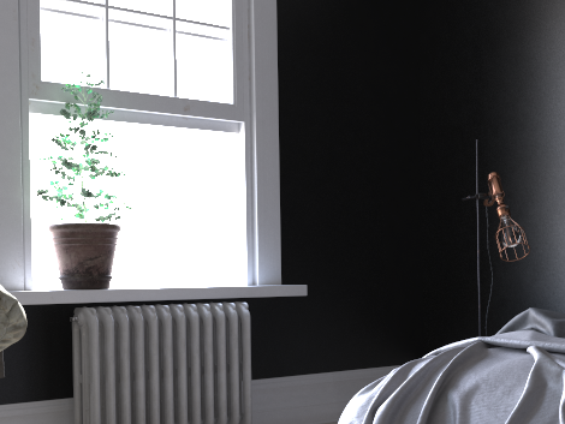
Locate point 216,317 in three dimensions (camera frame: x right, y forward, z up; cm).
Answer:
(-37, 603, -60)

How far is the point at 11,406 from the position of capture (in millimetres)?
5625

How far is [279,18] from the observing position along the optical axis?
6893 millimetres

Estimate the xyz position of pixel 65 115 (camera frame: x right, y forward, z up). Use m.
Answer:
(-1.10, 5.63, 0.48)

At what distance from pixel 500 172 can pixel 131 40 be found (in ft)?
8.37

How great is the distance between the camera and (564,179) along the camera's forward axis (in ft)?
21.7

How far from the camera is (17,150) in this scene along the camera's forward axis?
560 centimetres

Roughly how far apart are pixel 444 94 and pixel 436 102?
0.09 metres

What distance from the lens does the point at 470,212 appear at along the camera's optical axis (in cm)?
723

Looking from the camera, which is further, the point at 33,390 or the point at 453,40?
the point at 453,40

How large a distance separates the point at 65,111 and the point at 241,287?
142cm

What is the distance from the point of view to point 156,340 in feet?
18.8

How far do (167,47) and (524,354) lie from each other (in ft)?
10.6

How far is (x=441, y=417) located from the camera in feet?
12.0

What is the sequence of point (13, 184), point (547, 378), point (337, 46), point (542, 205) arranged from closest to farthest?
point (547, 378) < point (13, 184) < point (542, 205) < point (337, 46)

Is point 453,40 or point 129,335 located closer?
point 129,335

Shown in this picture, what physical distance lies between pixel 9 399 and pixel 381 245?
9.20 feet

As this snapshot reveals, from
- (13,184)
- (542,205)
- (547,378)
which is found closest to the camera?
(547,378)

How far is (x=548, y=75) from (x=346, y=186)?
1.51 metres

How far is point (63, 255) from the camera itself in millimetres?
5650

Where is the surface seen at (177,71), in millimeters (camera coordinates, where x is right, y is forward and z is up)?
(-596, 6292, 802)

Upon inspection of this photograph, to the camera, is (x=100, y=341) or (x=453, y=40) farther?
(x=453, y=40)

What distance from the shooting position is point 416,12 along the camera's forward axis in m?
7.68
